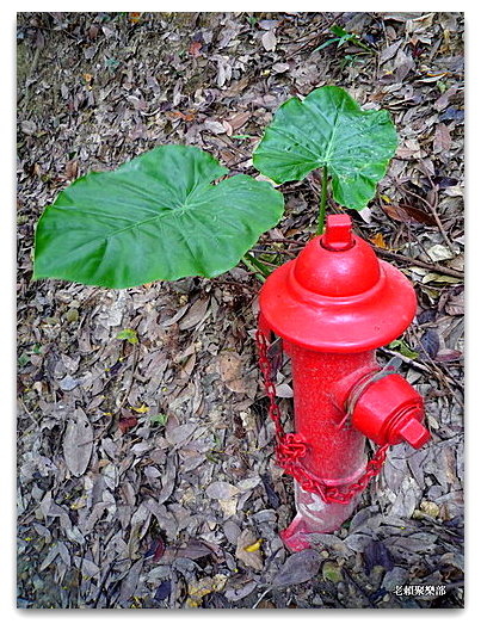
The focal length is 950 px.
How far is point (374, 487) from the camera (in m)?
2.146
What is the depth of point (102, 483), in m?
2.282
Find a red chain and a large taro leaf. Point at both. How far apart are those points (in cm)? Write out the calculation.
Red chain: at (298, 448), depth ≈ 195.8 cm
Large taro leaf: at (153, 221), depth ≈ 182.5 cm
Offset across the image ≈ 53.9 cm
Depth offset = 195.8 − 182.5 = 13.3 cm
Distance = √(offset across the image² + depth offset²) = √(53.9² + 13.3²) = 55.5 cm
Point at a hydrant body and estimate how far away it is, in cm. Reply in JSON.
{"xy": [338, 372], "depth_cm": 177.6}
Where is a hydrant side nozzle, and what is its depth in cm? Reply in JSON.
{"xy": [390, 412], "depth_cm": 172.8}
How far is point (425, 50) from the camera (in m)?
2.543
